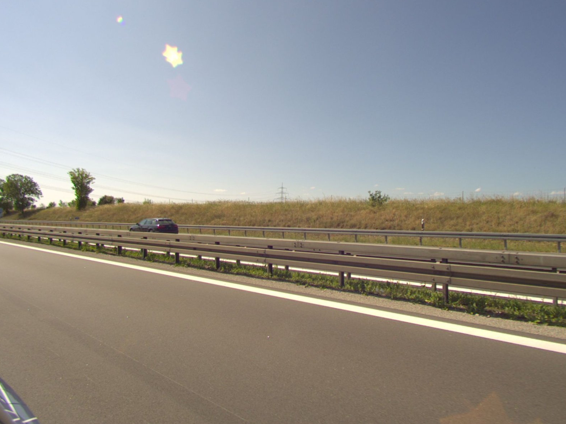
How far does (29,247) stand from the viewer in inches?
700

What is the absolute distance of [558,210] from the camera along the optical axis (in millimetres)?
19828

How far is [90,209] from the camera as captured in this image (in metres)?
63.2

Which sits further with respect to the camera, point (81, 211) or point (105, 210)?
point (81, 211)

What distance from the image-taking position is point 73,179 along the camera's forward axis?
2558 inches

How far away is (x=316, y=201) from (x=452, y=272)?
97.4 ft

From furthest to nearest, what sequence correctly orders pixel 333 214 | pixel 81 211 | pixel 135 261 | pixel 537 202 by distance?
pixel 81 211
pixel 333 214
pixel 537 202
pixel 135 261

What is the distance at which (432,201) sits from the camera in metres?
25.7

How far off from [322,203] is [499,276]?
29.6 meters

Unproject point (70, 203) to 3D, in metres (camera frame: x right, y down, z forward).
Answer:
(-44.85, -1.69, 75.68)

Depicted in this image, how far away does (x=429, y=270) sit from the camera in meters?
5.77

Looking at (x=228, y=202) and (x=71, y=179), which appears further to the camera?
(x=71, y=179)

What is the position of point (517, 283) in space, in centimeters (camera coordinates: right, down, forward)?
(323, 96, 491)

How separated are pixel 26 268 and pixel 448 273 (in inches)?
444

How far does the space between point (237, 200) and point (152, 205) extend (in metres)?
15.6

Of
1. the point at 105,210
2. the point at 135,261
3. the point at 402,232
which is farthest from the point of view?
the point at 105,210

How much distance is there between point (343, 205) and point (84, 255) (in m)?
20.2

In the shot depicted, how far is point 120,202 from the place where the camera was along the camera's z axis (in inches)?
2471

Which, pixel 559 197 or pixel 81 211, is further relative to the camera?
pixel 81 211

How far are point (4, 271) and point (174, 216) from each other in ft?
110

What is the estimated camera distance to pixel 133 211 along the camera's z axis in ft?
170

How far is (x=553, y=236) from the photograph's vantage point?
15.5 meters

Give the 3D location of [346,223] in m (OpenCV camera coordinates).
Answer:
(4.69, 0.85, 26.51)
